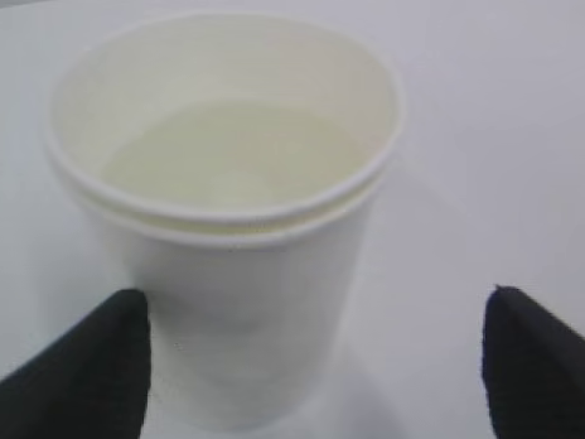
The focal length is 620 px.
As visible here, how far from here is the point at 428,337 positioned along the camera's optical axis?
0.583 feet

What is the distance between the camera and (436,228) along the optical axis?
21.1 centimetres

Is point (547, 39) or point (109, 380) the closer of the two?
point (109, 380)

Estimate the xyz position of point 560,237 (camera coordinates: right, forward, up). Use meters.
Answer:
(0.090, 0.208, -0.006)

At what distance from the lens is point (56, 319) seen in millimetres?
182

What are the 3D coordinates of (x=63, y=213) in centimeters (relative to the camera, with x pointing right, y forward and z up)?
(-7.8, 21.4, 0.2)

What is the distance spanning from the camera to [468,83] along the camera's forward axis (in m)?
0.284

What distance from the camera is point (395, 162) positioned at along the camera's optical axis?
238 millimetres

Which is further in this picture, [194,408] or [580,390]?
[194,408]

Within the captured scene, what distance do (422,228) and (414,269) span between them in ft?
0.063

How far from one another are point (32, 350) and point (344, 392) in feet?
0.279

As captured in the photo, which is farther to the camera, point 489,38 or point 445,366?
point 489,38

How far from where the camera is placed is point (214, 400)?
0.163 m

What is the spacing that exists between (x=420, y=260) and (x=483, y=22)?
0.192 m

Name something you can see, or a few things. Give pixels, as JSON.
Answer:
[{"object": "paper cup", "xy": [227, 203]}]

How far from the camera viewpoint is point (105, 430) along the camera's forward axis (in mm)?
102

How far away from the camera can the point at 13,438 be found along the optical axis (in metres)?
0.075

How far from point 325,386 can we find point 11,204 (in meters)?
0.127
